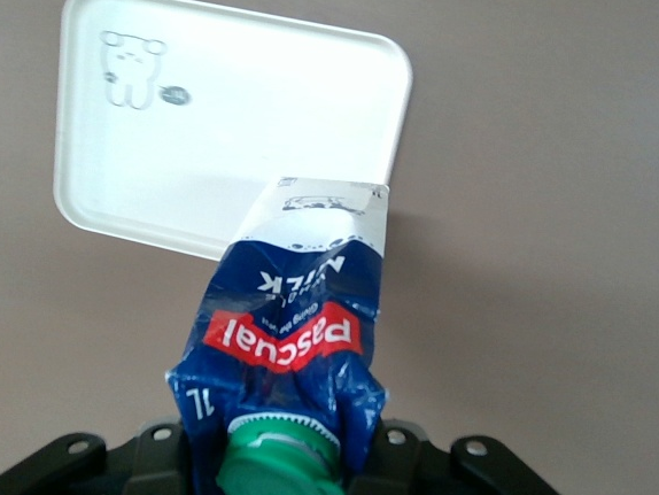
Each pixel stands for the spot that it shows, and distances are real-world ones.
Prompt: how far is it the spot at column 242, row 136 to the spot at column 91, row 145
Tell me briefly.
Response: Roughly 15.1 cm in a straight line.

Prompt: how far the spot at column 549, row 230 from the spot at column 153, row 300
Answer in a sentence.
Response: I'd say 38.4 cm.

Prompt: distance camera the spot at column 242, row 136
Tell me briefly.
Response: Depth: 40.0 cm.

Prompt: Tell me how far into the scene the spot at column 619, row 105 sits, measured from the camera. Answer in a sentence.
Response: It's roughly 36.3 cm from the lens.

